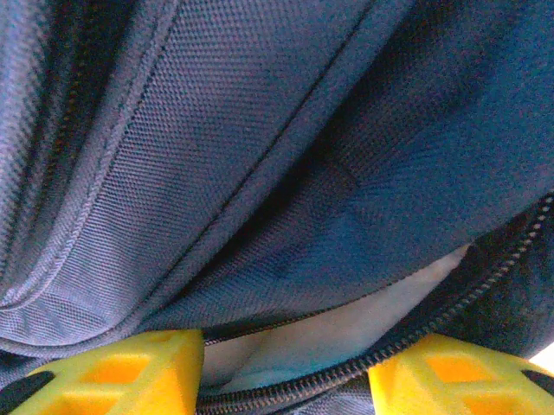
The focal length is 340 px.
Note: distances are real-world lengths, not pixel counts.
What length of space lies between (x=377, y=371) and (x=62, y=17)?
0.095 m

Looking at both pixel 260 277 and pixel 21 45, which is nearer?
pixel 21 45

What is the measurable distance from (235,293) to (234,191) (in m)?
0.023

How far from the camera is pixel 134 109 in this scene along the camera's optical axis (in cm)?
6.1

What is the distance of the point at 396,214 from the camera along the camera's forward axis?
0.066 meters

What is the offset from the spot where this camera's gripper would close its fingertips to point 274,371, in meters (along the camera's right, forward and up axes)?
(-0.002, -0.010, -0.005)

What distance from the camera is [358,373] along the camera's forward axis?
2.84 inches

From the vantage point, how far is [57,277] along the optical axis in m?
0.080

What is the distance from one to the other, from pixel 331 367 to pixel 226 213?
0.042 metres

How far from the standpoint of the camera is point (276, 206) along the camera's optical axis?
0.241 feet

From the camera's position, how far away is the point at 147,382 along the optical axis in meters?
0.061

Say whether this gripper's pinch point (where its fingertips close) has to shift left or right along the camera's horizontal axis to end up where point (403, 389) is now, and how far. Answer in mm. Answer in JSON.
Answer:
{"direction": "right", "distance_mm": 24}

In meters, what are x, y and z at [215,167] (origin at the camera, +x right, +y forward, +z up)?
(-0.012, 0.066, 0.009)

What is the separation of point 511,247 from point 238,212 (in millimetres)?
56

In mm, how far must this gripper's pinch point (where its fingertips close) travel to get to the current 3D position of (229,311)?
25

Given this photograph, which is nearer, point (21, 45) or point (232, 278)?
point (21, 45)

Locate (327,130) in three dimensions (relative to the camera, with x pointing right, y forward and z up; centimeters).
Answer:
(1.0, 7.0, 1.7)

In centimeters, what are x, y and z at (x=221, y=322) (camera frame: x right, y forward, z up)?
(-1.3, 7.7, -2.6)

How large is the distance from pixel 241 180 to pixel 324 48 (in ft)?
0.091

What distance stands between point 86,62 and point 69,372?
0.189 feet

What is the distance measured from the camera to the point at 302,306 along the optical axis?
7.3cm

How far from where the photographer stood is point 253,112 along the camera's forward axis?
0.061 meters

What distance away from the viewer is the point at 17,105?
56 millimetres
